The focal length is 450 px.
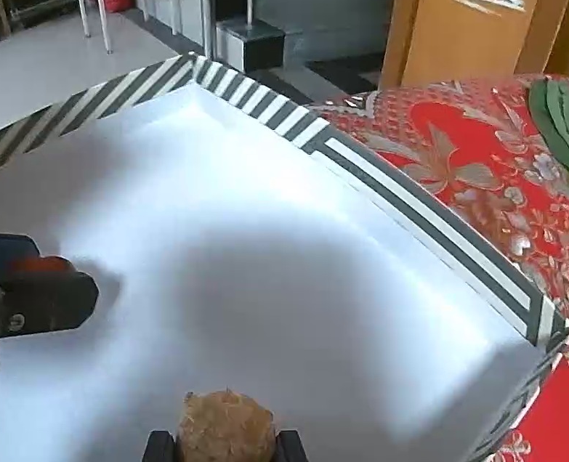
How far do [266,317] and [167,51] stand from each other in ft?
7.271

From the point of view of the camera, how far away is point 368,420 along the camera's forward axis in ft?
0.444

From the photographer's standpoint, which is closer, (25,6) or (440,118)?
(440,118)

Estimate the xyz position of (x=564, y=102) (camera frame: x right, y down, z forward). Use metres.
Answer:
(0.238, -0.122, 0.318)

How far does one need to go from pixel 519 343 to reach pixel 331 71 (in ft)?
6.795

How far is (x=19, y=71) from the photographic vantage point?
1965 millimetres

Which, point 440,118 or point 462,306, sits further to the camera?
point 440,118

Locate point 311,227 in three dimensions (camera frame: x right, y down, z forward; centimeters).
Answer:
(1.1, -0.2, 19.2)

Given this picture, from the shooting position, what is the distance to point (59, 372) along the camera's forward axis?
13.4 centimetres

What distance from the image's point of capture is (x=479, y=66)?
0.911m

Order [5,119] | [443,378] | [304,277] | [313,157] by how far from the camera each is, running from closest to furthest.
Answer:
[443,378]
[304,277]
[313,157]
[5,119]

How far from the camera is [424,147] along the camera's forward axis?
0.255m

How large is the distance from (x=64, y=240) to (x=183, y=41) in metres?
2.271

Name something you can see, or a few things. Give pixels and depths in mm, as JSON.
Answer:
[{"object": "brown ball", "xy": [227, 444], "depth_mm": 102}]

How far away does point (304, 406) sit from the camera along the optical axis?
13.7 cm

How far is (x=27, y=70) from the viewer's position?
1970 mm

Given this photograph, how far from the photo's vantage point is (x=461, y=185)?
0.235m

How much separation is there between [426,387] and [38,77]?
2.312 m
